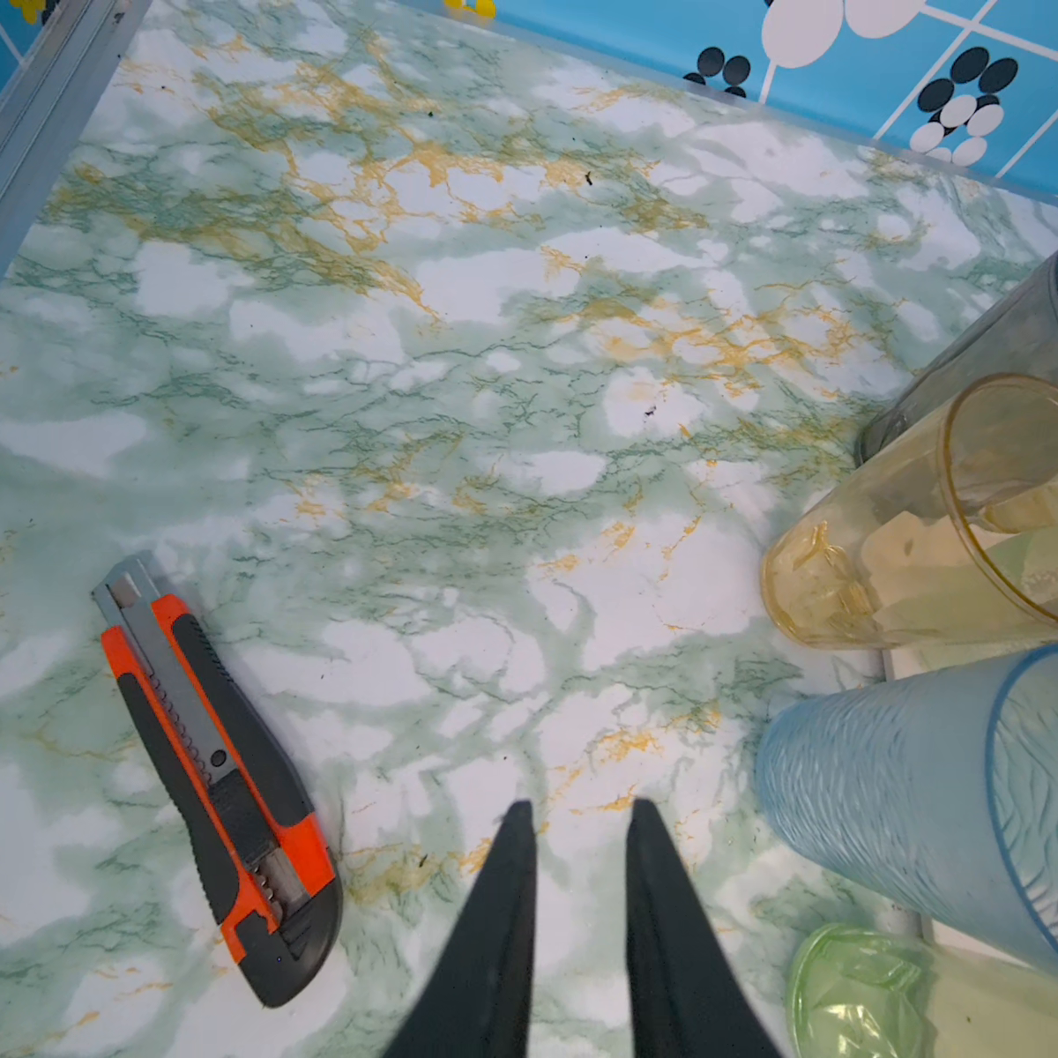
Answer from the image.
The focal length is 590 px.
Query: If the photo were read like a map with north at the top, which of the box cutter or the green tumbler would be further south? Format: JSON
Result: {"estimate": "the green tumbler"}
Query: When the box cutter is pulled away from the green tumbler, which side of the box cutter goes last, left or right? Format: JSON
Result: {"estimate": "right"}
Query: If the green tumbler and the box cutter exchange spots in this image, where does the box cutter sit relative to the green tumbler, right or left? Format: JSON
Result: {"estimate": "right"}
